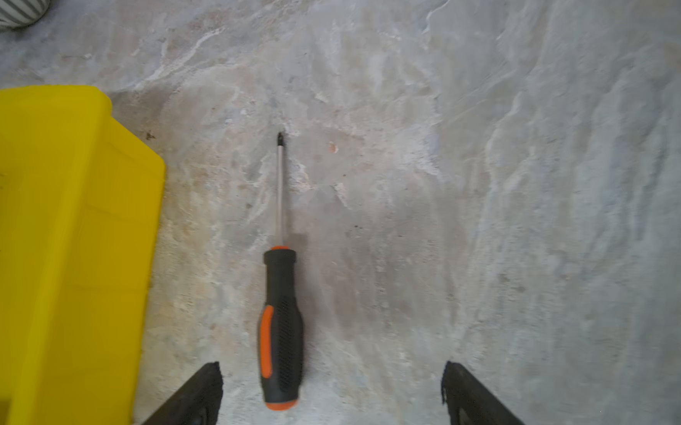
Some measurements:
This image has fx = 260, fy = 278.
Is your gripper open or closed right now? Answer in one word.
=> Open
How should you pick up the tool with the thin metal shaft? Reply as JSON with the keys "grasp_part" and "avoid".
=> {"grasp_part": "the handle", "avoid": "pressing the tip against anything"}
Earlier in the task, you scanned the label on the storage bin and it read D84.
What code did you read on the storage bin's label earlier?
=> The label on the storage bin read D84.
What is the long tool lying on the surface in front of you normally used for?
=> It is a screwdriver, normally used for turning screws to tighten or loosen them.
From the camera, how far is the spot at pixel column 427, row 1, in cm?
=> 27.7
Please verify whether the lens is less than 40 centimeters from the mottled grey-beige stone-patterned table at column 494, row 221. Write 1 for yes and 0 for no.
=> 1
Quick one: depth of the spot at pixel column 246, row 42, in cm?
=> 27.3
